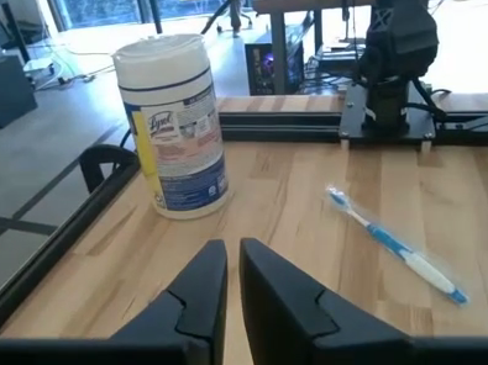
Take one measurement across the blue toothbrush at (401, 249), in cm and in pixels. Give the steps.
True size ~ 18.8 cm
Opposite edges: (327, 188), (465, 302)
Size in pixels = sqrt((465 - 327)**2 + (302 - 188)**2) = 179 px
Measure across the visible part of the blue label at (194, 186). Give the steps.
True size ~ 7.8 cm
Opposite edges: (165, 197), (224, 176)
Size in pixels = sqrt((224 - 165)**2 + (197 - 176)**2) = 63 px
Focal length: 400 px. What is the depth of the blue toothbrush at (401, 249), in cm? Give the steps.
Depth = focal length * true size / size in pixels = 400 * 18.8 / 179 = 42.0 cm
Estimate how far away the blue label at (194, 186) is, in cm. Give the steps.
Depth = focal length * true size / size in pixels = 400 * 7.8 / 63 = 49.5 cm
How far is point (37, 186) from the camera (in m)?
2.426
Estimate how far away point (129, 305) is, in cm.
41.0
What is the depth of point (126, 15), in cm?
499.1
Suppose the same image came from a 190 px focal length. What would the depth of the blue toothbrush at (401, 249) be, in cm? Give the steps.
Depth = focal length * true size / size in pixels = 190 * 18.8 / 179 = 20.0 cm
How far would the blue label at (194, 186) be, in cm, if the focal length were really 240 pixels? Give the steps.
Depth = focal length * true size / size in pixels = 240 * 7.8 / 63 = 29.7 cm
